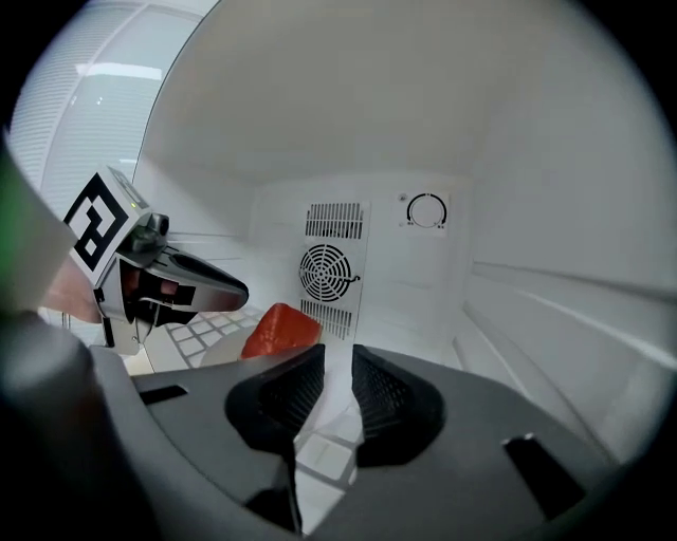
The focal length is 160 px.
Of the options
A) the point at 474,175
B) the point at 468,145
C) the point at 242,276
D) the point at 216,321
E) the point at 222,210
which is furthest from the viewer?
the point at 242,276

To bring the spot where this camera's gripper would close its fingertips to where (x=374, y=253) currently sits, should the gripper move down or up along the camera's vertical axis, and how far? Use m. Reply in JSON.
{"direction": "up", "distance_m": 0.073}

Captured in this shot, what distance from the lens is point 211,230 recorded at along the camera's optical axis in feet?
0.70

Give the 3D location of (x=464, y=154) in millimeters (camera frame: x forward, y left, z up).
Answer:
(104, -115, 104)

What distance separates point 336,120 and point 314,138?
3.6 centimetres

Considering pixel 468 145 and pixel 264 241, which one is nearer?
pixel 468 145

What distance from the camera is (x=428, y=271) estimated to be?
0.17 metres

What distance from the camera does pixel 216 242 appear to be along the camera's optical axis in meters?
0.23

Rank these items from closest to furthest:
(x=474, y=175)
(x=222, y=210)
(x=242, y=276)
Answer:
1. (x=474, y=175)
2. (x=222, y=210)
3. (x=242, y=276)

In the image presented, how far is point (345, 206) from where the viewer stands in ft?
0.68

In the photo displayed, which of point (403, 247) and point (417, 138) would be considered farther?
point (403, 247)

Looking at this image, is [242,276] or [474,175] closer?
[474,175]

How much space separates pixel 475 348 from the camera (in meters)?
0.10

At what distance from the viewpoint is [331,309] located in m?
0.23

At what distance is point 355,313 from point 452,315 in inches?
4.80

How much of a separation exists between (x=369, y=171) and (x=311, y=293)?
184mm

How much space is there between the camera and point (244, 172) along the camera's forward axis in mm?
205

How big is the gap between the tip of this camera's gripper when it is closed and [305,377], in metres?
0.03

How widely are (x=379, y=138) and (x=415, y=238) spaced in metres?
0.11

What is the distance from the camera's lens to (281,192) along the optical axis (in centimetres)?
24.8

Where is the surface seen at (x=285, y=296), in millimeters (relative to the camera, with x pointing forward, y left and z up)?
(269, 94, -48)

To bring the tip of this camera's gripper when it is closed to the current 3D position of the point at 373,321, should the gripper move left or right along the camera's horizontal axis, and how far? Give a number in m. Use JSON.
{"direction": "right", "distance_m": 0.054}

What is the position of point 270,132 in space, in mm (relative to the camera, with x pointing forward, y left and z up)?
(114, 63, 126)

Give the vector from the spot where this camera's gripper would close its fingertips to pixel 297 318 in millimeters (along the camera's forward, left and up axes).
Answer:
(32, 30, 8)

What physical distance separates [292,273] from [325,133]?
0.20 metres

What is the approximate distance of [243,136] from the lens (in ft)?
0.38

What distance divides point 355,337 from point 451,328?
126 millimetres
